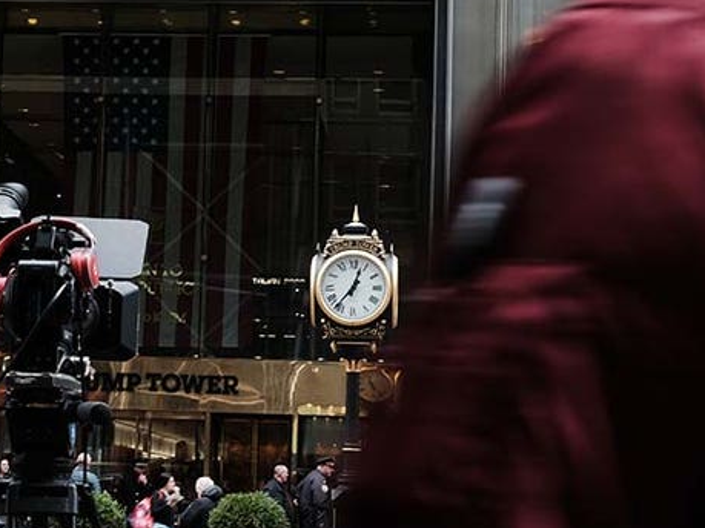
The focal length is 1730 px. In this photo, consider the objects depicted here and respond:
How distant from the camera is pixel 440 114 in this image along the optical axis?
24.7m

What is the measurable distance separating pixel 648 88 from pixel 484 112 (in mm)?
88

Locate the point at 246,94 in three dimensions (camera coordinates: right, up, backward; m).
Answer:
(-1.68, 2.69, -27.33)

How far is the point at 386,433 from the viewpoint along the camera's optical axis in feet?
2.61

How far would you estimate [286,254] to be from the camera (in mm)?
27101

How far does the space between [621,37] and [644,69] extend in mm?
24

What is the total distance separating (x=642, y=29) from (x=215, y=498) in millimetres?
21725

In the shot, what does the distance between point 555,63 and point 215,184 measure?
26.7 metres

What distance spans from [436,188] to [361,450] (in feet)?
0.61

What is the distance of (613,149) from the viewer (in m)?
0.76

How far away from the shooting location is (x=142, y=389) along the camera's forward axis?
27.0m

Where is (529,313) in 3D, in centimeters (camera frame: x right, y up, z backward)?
(8, -2, -75)

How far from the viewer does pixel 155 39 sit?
27.0 meters

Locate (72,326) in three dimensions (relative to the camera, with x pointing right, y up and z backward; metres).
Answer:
(-0.95, -0.21, -5.80)

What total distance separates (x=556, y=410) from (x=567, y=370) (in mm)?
18

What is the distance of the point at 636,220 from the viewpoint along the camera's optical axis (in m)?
0.75

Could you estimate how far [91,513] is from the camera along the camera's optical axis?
5685mm

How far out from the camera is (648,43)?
79cm
